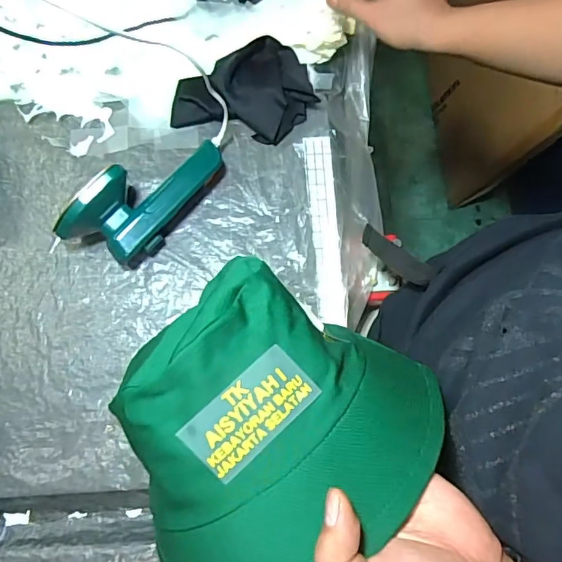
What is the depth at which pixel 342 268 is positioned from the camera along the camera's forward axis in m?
0.540

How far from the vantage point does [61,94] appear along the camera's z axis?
595 mm

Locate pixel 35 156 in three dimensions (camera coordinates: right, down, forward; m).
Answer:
(-0.294, -0.149, 0.584)

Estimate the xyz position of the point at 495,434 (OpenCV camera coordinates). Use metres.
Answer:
(0.129, 0.092, 0.292)

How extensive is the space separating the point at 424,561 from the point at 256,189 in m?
0.433

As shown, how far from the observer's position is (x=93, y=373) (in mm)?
520

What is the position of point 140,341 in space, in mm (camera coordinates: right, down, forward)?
(-152, 65, 529)

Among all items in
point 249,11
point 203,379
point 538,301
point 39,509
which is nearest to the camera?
point 203,379

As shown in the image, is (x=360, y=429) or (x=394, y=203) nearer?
(x=360, y=429)

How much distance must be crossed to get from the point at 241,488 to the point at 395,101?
1.520 metres

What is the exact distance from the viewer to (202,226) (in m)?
0.564

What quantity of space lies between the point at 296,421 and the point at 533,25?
40.5 centimetres

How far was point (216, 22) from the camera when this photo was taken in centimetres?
61.5

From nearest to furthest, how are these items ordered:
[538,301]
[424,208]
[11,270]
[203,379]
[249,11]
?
[203,379], [538,301], [11,270], [249,11], [424,208]

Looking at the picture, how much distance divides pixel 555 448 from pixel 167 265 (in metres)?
0.419

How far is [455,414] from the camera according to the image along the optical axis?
0.312 m

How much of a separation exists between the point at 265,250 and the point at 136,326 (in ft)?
0.542

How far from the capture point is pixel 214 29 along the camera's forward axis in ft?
2.015

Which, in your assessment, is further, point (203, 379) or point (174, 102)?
point (174, 102)

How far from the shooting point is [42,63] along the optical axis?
23.56 inches

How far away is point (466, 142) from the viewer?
4.602ft

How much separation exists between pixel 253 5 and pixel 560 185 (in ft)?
3.601

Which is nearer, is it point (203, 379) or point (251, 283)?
point (203, 379)
